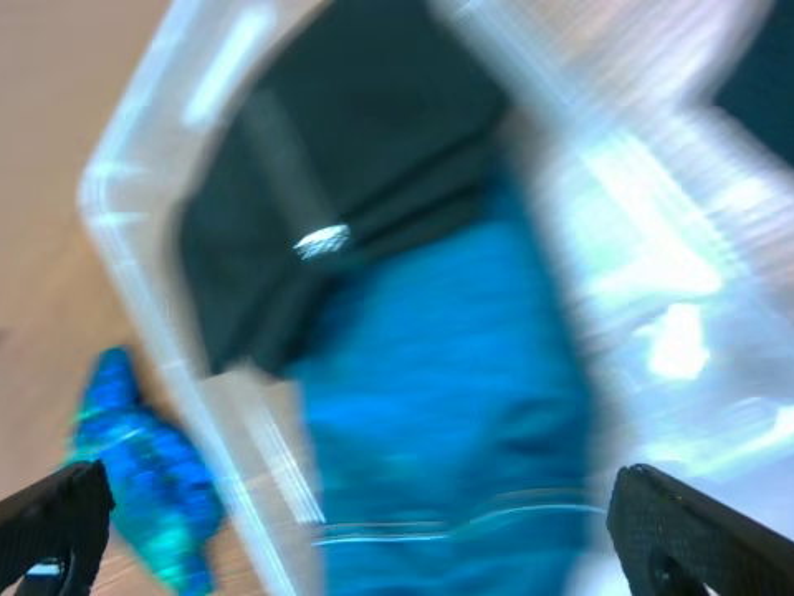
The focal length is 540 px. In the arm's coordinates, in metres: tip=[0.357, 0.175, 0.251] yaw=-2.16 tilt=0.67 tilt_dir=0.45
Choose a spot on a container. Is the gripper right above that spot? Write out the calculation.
Container: at (740, 406)
Going straight down, the gripper lands at: (616, 320)
Gap right in the image ≈ 0.061 m
Gap up in the image ≈ -0.039 m
Image right, in the arm's axes = (cos(yaw), sin(yaw)) = (cos(-2.16), sin(-2.16)) = (-0.556, -0.831)
Image up, in the arm's axes = (-sin(yaw), cos(yaw)) = (0.831, -0.556)
Move = gap right × image right + gap up × image up = 0.061 × (-0.556, -0.831) + (-0.039) × (0.831, -0.556) = (-0.066, -0.029) m
New position = tip + move = (0.357, 0.175) + (-0.066, -0.029) = (0.291, 0.146) m
Distance to move = √((-0.066)² + (-0.029)²) = 0.072 m
Lined up (within 0.02 m)? 0.072 ≥ 0.02, so no
